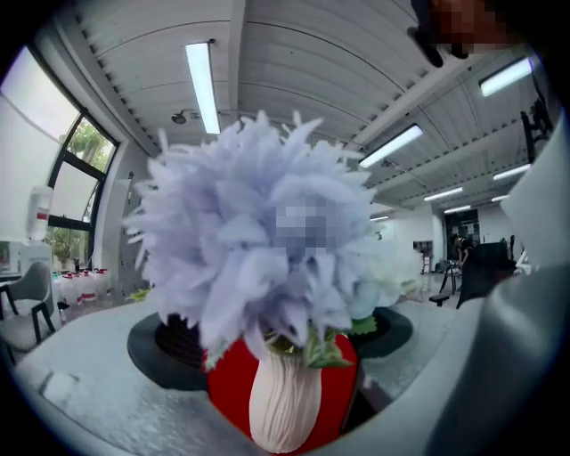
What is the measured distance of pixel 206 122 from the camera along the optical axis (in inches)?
52.69

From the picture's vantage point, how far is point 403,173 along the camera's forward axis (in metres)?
2.614

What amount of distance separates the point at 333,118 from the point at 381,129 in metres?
0.726

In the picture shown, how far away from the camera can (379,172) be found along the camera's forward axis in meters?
2.807

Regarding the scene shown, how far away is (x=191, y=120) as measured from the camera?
1593 mm

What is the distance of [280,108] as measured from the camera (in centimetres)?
151.9

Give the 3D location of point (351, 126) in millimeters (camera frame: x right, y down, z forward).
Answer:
(1099, -1567, 1680)

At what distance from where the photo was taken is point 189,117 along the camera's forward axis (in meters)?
1.506

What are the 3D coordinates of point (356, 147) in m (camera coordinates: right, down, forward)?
(1.296, -1.351, 1.940)

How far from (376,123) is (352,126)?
37.5 cm

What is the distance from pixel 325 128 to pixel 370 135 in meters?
0.703

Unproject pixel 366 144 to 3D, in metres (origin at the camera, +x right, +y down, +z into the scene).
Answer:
(1.516, -1.447, 1.944)

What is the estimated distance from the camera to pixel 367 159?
1938 millimetres

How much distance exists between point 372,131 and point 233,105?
1.961m

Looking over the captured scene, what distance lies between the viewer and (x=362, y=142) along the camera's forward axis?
70.18 inches

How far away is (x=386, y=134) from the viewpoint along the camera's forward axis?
5.379ft
